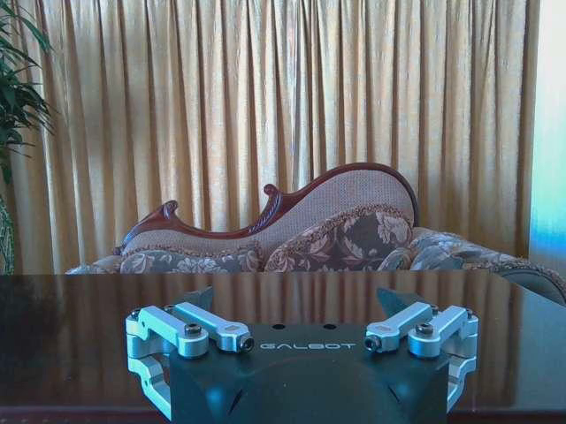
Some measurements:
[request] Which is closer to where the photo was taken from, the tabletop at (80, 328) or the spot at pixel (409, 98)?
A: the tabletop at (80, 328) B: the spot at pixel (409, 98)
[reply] A: the tabletop at (80, 328)
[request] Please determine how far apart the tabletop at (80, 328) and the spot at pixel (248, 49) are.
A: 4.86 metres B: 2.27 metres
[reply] B: 2.27 metres
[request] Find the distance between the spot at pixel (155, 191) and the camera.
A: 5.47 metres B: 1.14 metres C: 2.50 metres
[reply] C: 2.50 metres
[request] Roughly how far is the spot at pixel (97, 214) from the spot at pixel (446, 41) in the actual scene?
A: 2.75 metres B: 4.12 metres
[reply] A: 2.75 metres
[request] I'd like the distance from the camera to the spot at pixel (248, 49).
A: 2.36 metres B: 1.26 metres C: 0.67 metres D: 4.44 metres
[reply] A: 2.36 metres
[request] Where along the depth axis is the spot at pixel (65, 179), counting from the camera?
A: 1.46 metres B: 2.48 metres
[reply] B: 2.48 metres
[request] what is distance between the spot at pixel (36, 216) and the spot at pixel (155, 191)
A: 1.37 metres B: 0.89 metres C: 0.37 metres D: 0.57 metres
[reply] B: 0.89 metres
